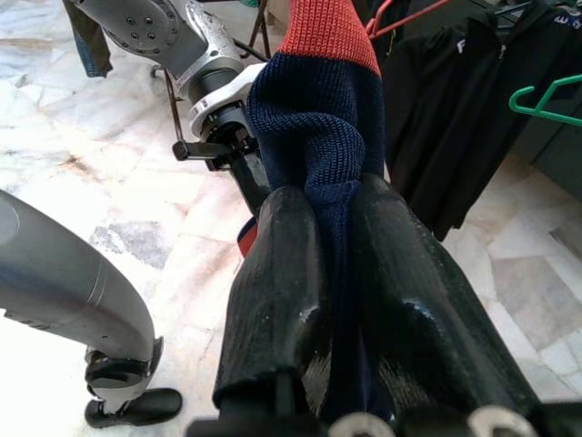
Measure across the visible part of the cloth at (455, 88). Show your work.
Physical span: about 27.2 cm
Opposite edges: (398, 44), (516, 136)
Apparent span = sqrt((516 - 398)^2 + (136 - 44)^2) = 150 px
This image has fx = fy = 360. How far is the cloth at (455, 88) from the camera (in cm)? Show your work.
Distance = focal length * physical span / apparent span = 360 * 27.2 / 150 = 65.3 cm
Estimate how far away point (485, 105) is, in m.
0.632
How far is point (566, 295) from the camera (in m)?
0.988
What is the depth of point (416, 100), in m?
0.661
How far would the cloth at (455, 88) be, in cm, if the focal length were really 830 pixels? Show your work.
Distance = focal length * physical span / apparent span = 830 * 27.2 / 150 = 150.5 cm
